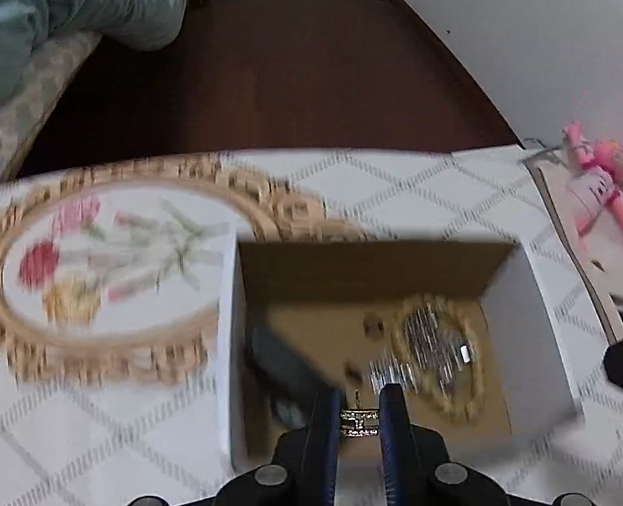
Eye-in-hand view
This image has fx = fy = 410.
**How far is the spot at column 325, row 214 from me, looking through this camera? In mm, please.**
325 mm

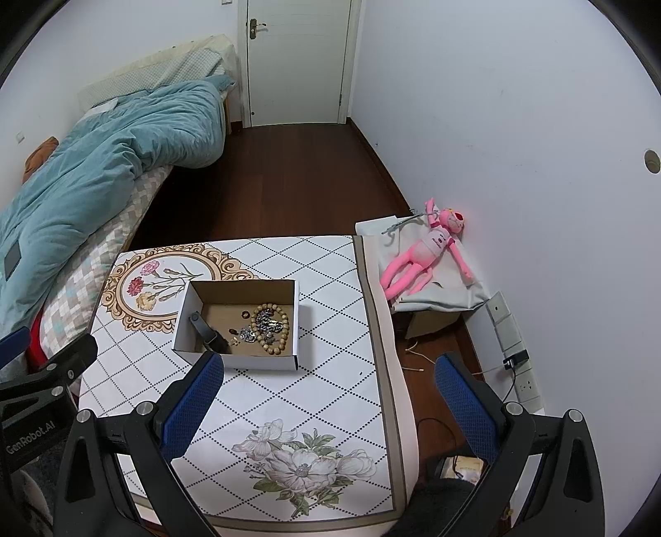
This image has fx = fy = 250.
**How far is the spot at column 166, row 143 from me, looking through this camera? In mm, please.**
659 mm

